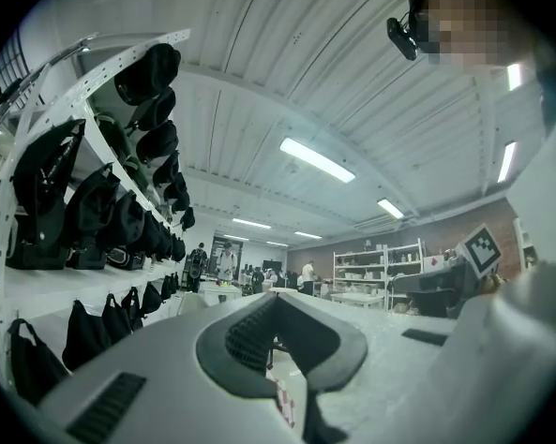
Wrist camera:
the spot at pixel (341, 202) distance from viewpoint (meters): 3.32
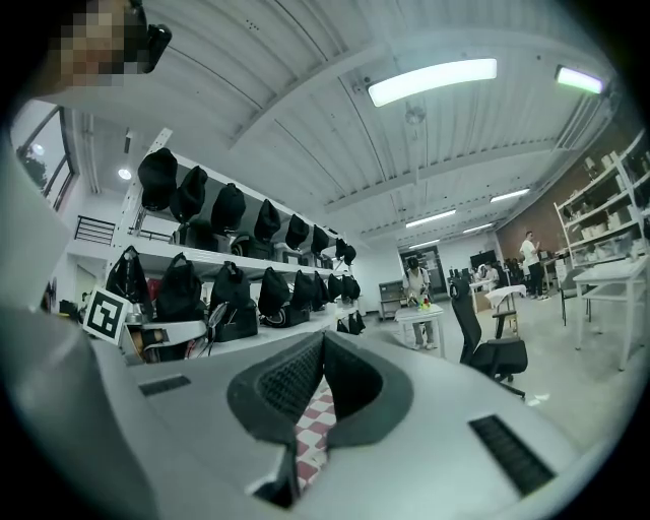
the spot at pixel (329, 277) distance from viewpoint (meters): 1.35
